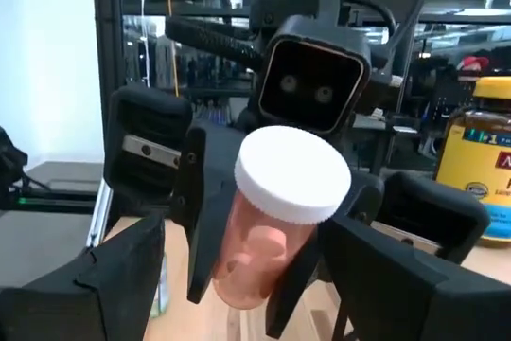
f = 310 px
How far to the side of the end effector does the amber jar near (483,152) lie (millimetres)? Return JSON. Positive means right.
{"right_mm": 195}

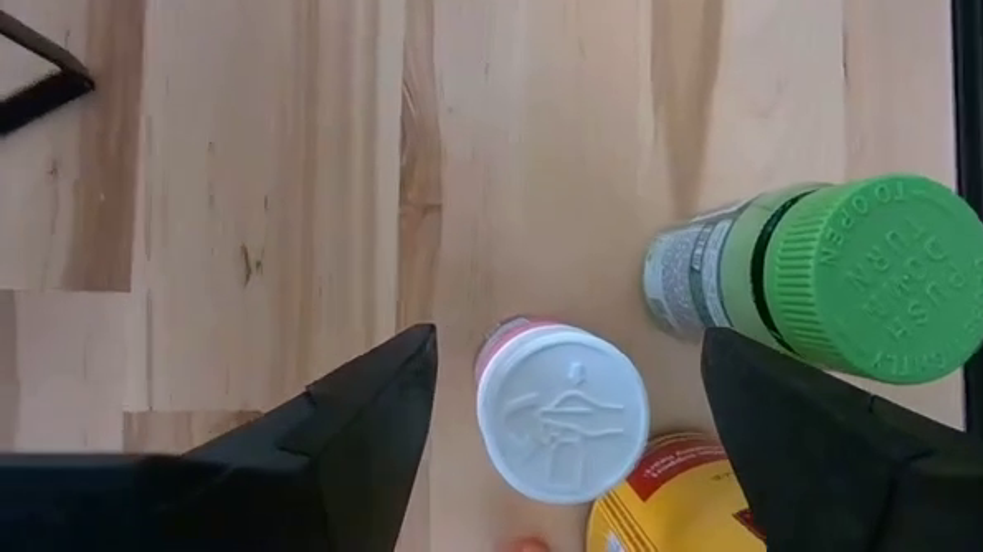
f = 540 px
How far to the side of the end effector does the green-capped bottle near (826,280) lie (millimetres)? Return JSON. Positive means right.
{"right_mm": 50}

